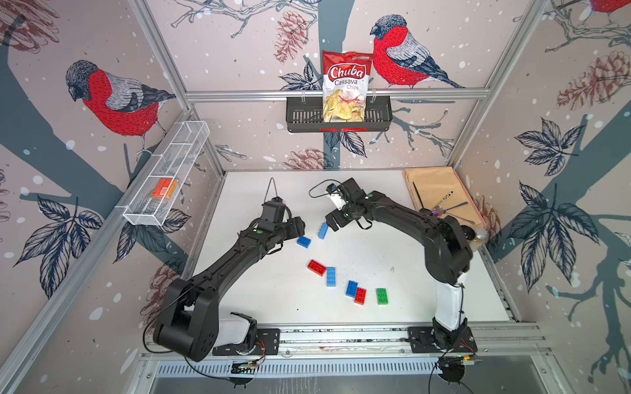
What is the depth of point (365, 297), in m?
0.824
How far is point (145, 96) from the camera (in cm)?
77.7
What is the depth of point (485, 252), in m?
0.990
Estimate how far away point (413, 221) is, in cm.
57.1
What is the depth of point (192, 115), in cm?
98.2
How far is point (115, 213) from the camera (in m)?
0.624
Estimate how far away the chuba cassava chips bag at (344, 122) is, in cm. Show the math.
Physical span: about 14.8 cm
Opposite edges: (324, 122), (363, 122)
Span in the image = 363 - 324 = 39 px
Focal length: about 240 px
Depth = focal length * physical span / span in the image = 240 * 14.8 / 39 = 91.1 cm
